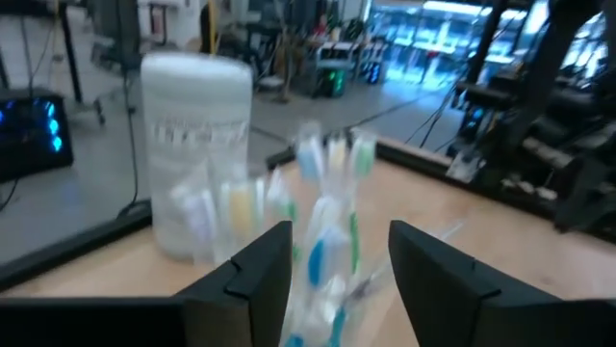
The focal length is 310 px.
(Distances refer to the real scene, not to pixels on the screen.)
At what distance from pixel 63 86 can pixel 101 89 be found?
586mm

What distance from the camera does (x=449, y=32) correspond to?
184.41 inches

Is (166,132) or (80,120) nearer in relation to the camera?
(166,132)

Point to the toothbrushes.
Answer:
(327,217)

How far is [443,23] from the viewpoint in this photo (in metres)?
4.664

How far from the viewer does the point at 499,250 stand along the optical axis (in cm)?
47.4

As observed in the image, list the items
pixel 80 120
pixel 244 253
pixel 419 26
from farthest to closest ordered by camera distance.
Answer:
pixel 419 26 → pixel 80 120 → pixel 244 253

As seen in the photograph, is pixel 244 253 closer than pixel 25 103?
Yes

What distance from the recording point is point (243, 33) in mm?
4252

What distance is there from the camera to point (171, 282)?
1.070 feet

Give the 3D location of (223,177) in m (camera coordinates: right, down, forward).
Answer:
(-0.091, 0.001, 0.326)

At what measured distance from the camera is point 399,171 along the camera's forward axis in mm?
691

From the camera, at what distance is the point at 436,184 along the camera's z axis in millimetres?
656

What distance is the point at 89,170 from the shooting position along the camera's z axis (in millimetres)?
2059

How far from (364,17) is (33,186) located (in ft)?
14.457

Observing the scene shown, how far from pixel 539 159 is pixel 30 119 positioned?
247.9cm

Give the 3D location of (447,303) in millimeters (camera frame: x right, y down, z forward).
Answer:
(31, 28, 70)

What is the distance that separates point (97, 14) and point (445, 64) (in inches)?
179.21
